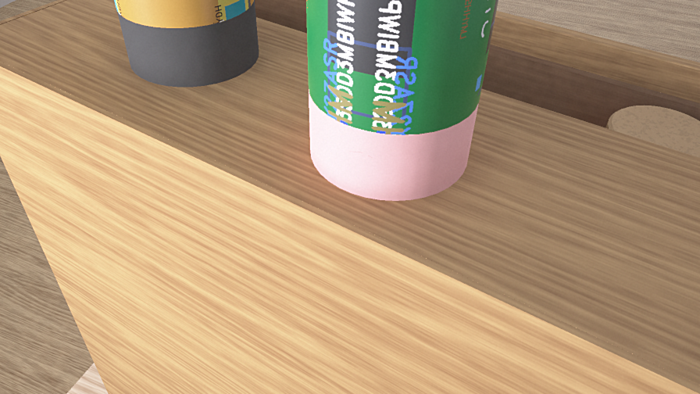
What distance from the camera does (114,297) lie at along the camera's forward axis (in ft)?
1.682

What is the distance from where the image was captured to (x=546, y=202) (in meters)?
0.297

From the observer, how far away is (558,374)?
9.92 inches

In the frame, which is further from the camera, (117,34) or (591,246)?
(117,34)

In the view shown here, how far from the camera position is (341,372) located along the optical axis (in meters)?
0.358

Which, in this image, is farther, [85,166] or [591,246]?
[85,166]

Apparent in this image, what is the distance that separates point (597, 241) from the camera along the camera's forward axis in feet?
0.904

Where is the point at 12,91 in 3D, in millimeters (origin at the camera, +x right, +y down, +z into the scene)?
(-232, -72, 402)

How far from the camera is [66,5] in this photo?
46.9 cm

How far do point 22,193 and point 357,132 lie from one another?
36.4cm

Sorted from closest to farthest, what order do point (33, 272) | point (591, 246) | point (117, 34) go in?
point (591, 246) → point (117, 34) → point (33, 272)

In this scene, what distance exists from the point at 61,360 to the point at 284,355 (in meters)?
1.620

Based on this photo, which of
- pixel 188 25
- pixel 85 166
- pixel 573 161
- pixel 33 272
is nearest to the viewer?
pixel 573 161

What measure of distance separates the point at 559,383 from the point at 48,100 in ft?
1.126

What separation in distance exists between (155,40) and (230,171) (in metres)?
0.109

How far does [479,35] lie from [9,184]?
8.319ft

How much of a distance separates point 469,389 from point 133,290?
0.990 feet

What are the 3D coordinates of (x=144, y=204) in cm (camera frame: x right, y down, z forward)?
(-13.4, 0.5, 38.2)

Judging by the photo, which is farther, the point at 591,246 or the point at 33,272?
the point at 33,272

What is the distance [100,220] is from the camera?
0.438 meters

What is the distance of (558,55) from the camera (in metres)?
0.477

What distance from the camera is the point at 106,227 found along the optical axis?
1.436 feet

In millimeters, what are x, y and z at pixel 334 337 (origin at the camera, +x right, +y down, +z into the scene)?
(-9, 82, 340)
